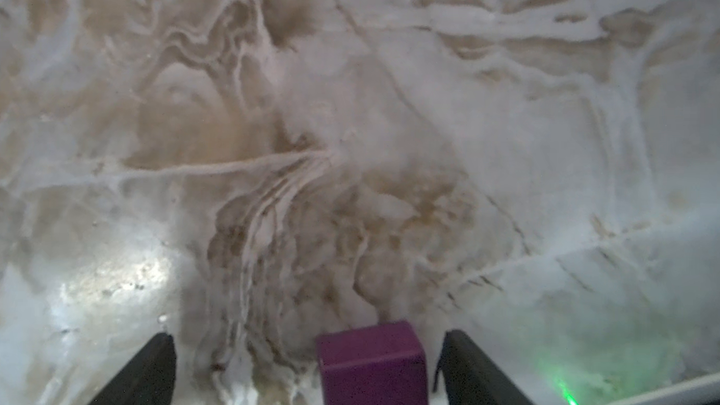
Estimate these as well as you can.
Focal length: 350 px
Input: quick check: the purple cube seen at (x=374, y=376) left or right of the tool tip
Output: Right.
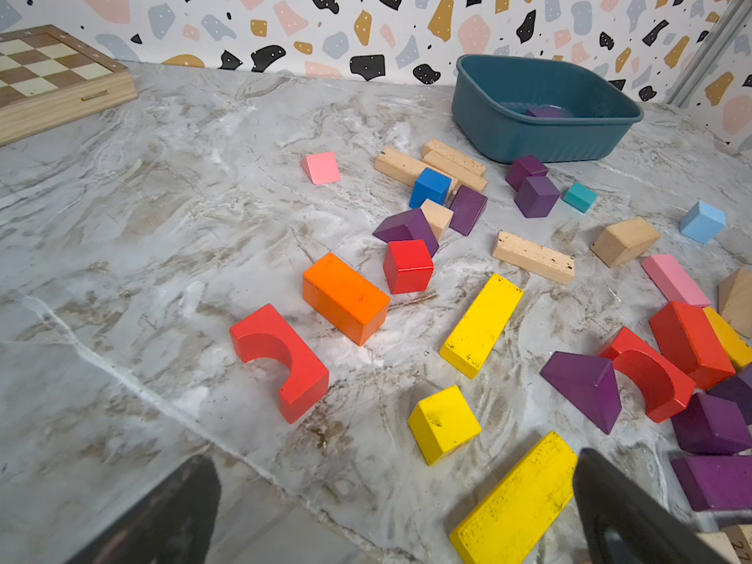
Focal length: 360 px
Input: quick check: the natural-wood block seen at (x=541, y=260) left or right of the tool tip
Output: Right.
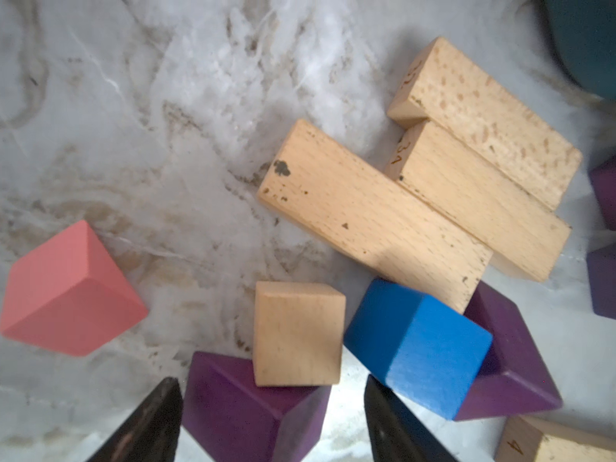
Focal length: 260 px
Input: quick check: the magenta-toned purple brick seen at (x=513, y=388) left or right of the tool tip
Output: Right.
